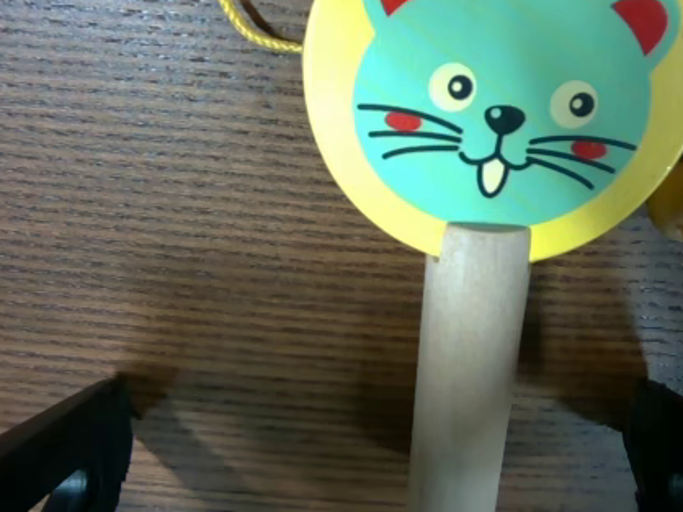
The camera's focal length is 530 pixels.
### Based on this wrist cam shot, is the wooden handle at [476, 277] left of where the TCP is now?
No

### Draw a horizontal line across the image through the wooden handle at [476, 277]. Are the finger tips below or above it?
Below

